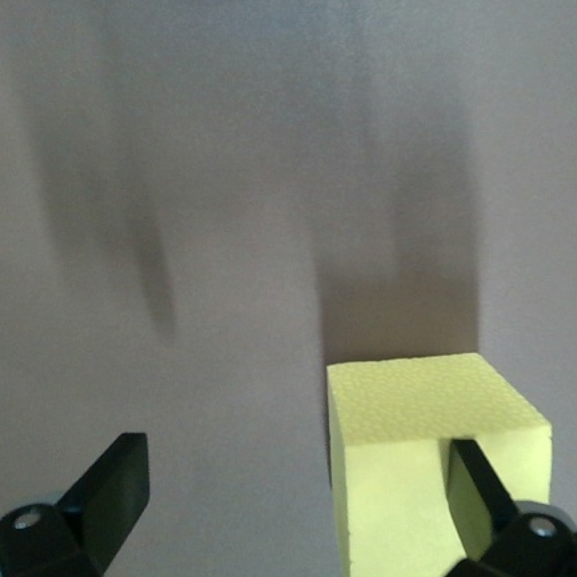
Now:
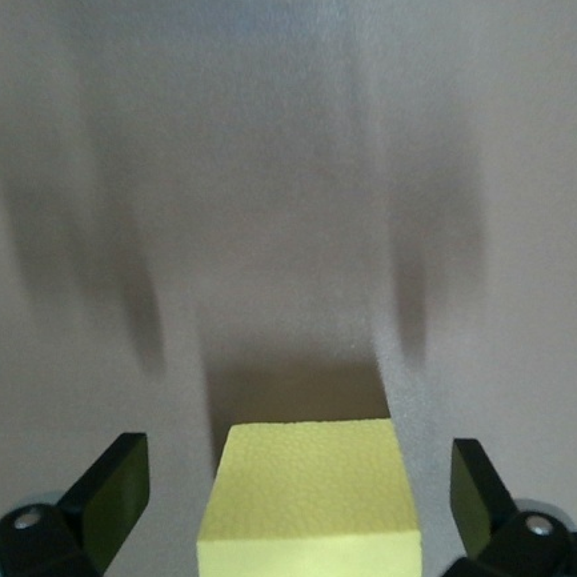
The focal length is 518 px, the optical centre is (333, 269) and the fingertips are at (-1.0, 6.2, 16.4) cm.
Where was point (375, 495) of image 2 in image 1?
[493, 404]
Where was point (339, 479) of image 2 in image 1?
[453, 396]
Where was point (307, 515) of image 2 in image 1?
[441, 423]
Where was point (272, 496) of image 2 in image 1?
[398, 411]
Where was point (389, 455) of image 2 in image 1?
[491, 376]
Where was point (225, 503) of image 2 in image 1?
[357, 418]
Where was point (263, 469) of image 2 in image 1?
[377, 394]
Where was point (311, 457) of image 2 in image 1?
[417, 383]
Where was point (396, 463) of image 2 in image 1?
[500, 382]
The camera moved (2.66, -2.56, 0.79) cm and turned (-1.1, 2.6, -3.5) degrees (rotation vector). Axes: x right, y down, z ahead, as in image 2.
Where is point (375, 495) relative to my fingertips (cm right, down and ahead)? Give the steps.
Match in image 1: (493, 404)
Lens distortion: small
Without the rotation = (493, 404) rotated by (1.1, -2.6, 3.5) degrees = (459, 400)
Parallax in y = 400 - 495 = -95 px
Pixels from centre = 400 - 269 = 131 px
Depth = (focal length × move down - pixels from centre × move ahead) / parallax = (518 × (-2.56) - 131 × 0.79) / (-95) = (-1326.08 - 103.49) / (-95) = -1429.57 / (-95) = 15.0 cm
Right of the camera = (x - centre x) × depth / focal length = (375 - 333) × 15.0 / 518 = 1.2 cm
Down from the camera = (y - centre y) × depth / focal length = (495 - 269) × 15.0 / 518 = 6.5 cm
From the fingertips = (right, down, depth) - fingertips = (1.2, 6.5, 15.0) - (-1.0, 6.2, 16.4) = (2.2, 0.3, -1.4) cm
Between the fingers? maybe
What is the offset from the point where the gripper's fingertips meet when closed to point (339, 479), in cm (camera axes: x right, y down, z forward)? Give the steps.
Match in image 1: (453, 396)
Lens distortion: small
Without the rotation = (453, 396) rotated by (1.1, -2.6, 3.5) degrees = (420, 391)
Parallax in y = 391 - 479 = -88 px
Pixels from centre = 391 - 269 = 122 px
Depth = (focal length × move down - pixels from centre × move ahead) / parallax = (518 × (-2.56) - 122 × 0.79) / (-88) = (-1326.08 - 96.38) / (-88) = -1422.46 / (-88) = 16.2 cm
Right of the camera = (x - centre x) × depth / focal length = (339 - 333) × 16.2 / 518 = 0.2 cm
Down from the camera = (y - centre y) × depth / focal length = (479 - 269) × 16.2 / 518 = 6.6 cm
From the fingertips = (right, down, depth) - fingertips = (0.2, 6.6, 16.2) - (-1.0, 6.2, 16.4) = (1.2, 0.4, -0.2) cm
Between the fingers? yes
